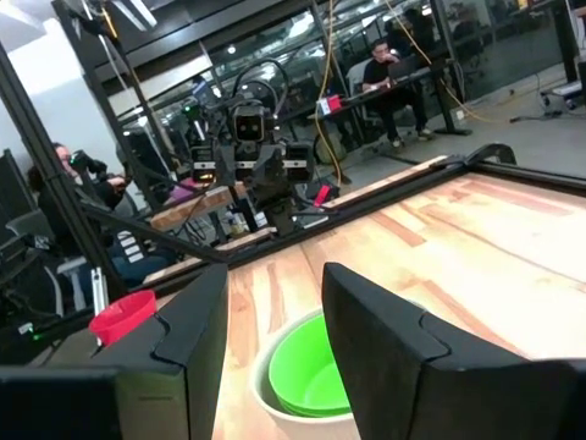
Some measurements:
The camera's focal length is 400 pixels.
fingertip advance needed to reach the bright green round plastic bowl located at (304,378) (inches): 6.8
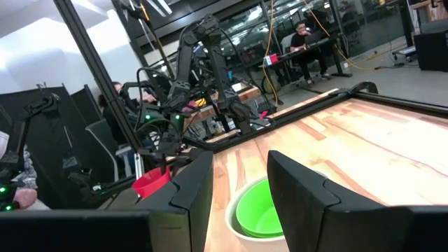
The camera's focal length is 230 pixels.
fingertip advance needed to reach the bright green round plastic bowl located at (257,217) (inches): 6.7
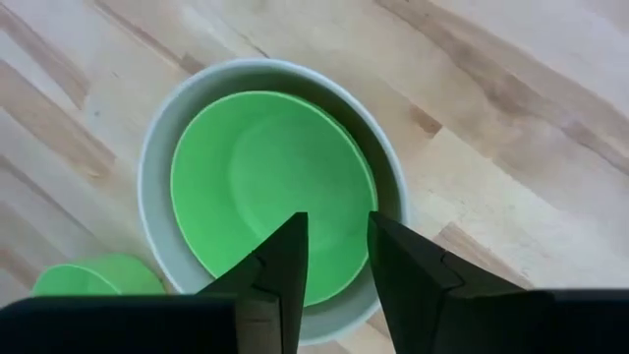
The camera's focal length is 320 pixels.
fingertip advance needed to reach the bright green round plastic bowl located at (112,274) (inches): 4.4
